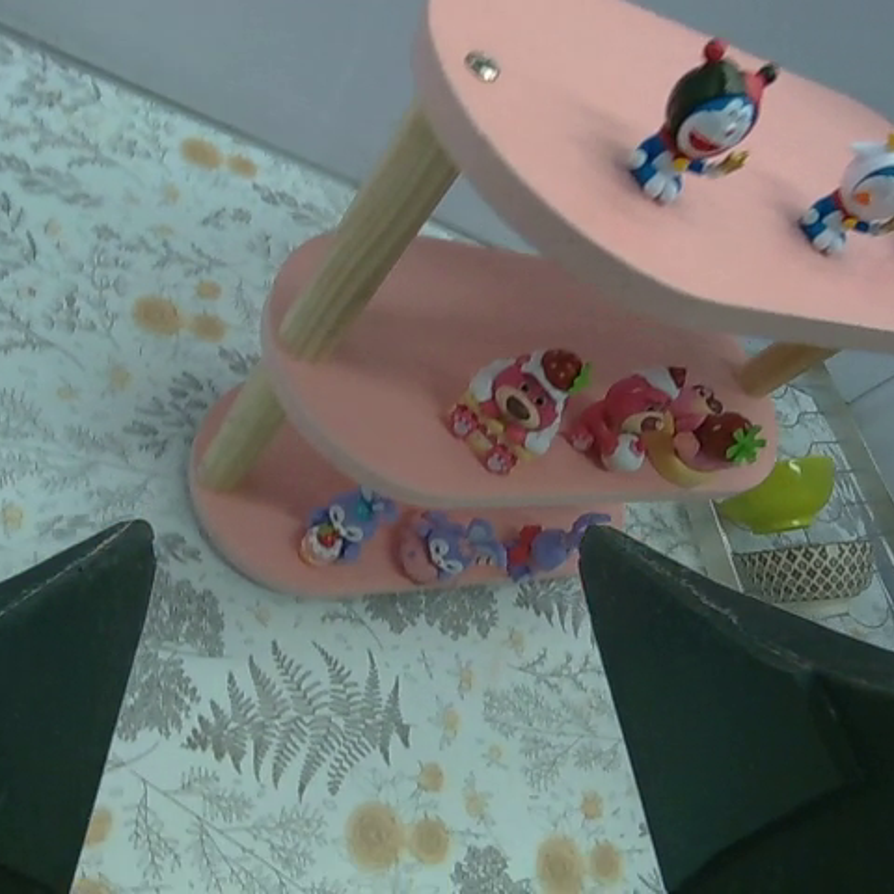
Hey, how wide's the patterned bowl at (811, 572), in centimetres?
5.1 cm

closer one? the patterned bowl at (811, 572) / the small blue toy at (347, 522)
the small blue toy

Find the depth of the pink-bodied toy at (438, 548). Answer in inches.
19.9 in

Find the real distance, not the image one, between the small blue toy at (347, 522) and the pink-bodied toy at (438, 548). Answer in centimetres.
6.9 cm

